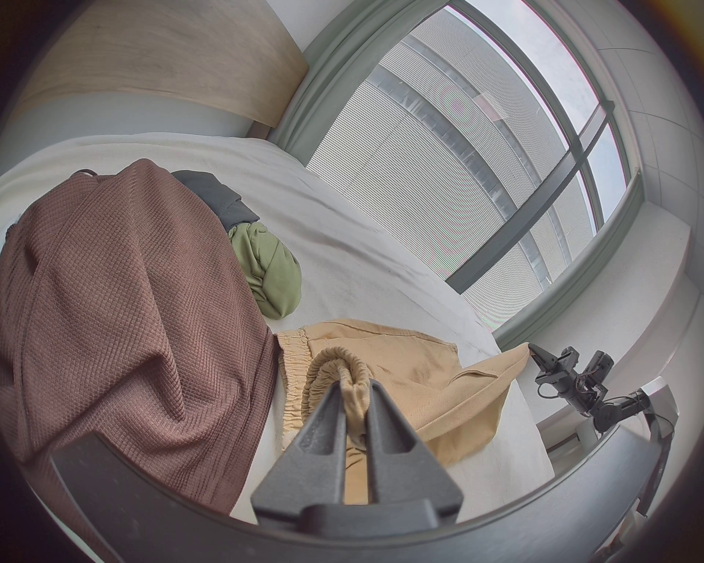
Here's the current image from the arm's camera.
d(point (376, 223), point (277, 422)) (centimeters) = 110.0
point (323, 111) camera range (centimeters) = 74.8
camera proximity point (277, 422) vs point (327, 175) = point (277, 422)
